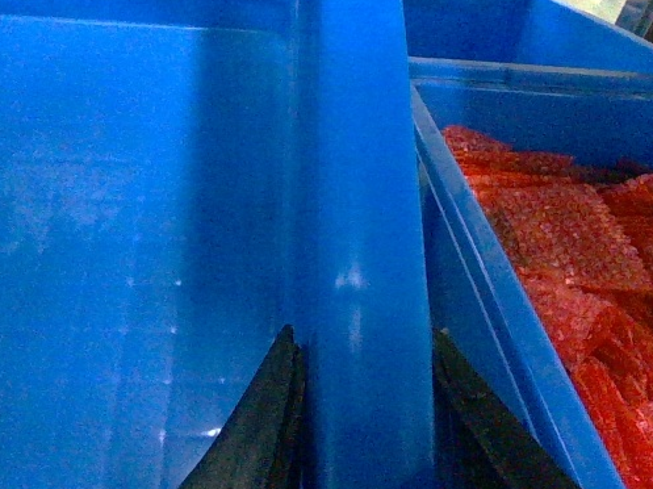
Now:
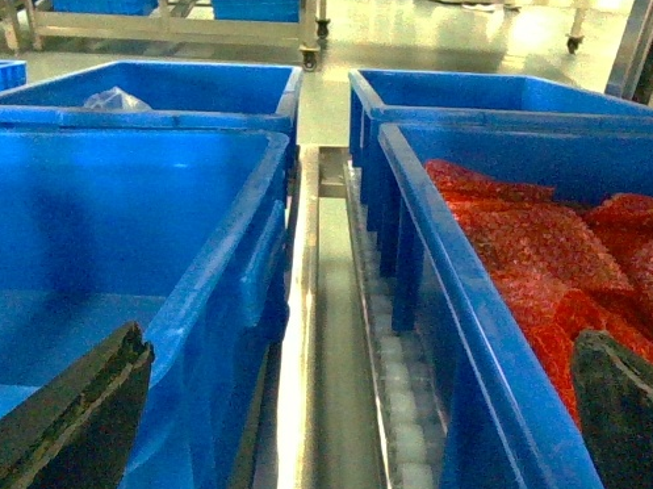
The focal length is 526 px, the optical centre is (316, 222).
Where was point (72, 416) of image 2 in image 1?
on the gripper
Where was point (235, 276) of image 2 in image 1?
hidden
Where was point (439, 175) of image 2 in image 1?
[456, 142]
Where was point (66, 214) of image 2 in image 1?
hidden
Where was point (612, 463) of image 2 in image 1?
on the gripper
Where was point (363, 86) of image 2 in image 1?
hidden
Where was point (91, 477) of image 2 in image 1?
on the gripper
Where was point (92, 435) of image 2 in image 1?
on the gripper
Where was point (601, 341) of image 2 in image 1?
on the gripper
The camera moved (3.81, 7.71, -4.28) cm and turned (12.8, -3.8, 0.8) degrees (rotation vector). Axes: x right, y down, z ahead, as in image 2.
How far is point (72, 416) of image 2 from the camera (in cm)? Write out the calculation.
In image 1: it moves with the camera, so can't triangulate
Depth ≈ 7.4 cm
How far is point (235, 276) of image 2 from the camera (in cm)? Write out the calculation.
In image 1: hidden, so can't triangulate
Depth ≈ 24.6 cm
